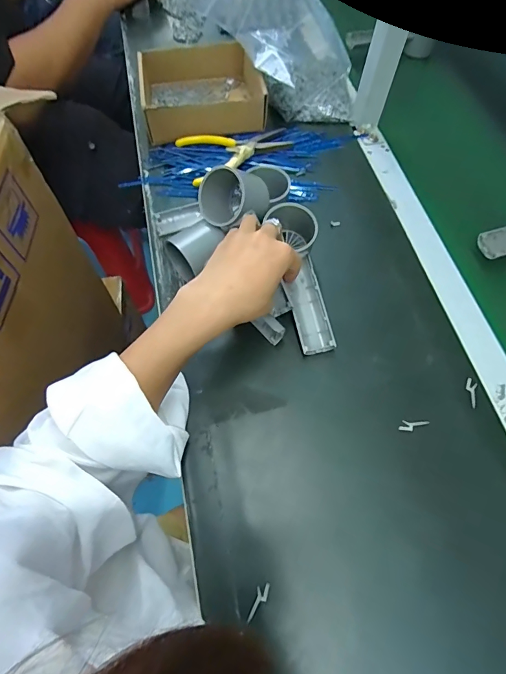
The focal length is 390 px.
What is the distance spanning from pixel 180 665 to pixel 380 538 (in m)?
0.230

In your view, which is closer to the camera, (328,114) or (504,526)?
(504,526)

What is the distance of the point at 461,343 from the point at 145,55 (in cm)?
57.9

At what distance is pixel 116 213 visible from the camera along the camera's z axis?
0.947 m

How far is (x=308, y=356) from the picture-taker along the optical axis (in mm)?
400

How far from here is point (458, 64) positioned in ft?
2.190

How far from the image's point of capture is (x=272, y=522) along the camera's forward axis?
1.088 ft

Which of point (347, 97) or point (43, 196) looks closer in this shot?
point (43, 196)

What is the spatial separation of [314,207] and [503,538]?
1.276 feet

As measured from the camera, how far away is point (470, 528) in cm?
32.7

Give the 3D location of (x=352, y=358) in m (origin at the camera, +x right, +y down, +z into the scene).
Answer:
(0.102, 0.022, 0.402)

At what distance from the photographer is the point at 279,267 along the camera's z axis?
13.02 inches

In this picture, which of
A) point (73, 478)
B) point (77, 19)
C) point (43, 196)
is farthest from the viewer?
point (77, 19)

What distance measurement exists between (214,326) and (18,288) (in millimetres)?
237

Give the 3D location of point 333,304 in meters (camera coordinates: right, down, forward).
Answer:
(0.087, -0.035, 0.424)

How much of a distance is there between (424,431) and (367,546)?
11.4cm

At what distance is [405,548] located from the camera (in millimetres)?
332

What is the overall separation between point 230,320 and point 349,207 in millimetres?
275

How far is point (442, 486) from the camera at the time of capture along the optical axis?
0.342 m

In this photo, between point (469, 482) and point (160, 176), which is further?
point (160, 176)

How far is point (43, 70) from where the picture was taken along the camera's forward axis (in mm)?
611

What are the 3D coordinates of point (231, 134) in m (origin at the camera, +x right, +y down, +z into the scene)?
(-0.029, -0.283, 0.545)

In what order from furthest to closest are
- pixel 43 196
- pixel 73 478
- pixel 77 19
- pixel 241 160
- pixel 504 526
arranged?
pixel 77 19, pixel 241 160, pixel 43 196, pixel 504 526, pixel 73 478
